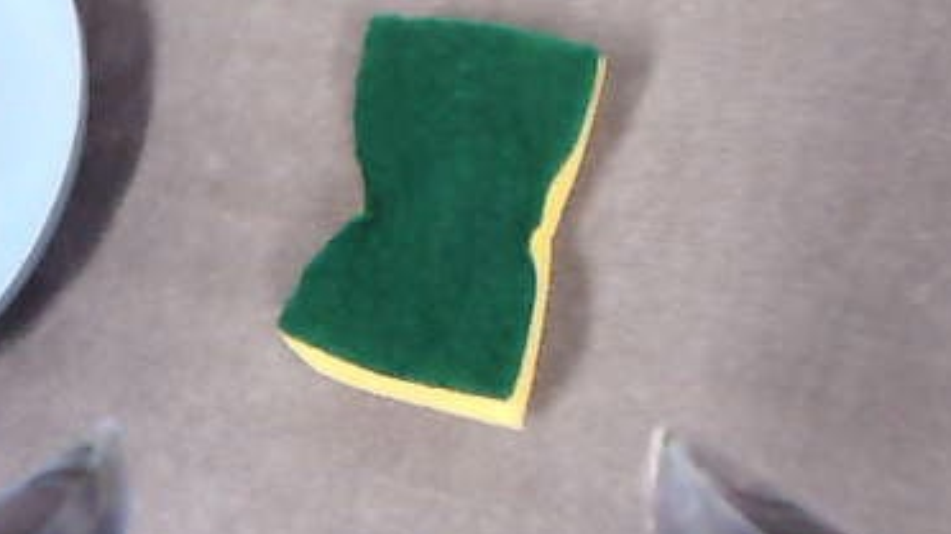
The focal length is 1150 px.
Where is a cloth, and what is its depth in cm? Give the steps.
Location: (453, 215)
Endpoints: (395, 397), (488, 23)
Size in the image = sqrt((488 - 395)^2 + (397 - 23)^2) = 385 px
Physical size: about 10.4 cm
Distance = focal length * physical size / size in the image = 1150 * 10.4 / 385 = 31.1 cm
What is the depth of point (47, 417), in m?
0.354
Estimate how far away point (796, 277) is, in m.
0.302
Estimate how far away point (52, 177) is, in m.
0.357
